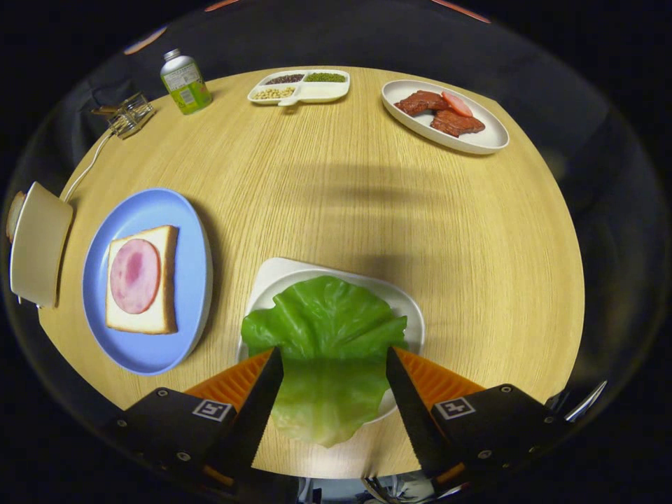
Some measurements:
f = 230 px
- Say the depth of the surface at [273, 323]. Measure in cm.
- about 15.4 cm
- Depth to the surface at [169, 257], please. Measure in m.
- about 0.175 m
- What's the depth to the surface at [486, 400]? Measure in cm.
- about 5.7 cm
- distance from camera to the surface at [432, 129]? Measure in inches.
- about 8.2 in
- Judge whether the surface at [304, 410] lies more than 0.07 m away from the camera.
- yes
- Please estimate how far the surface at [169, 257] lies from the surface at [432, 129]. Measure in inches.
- about 12.3 in
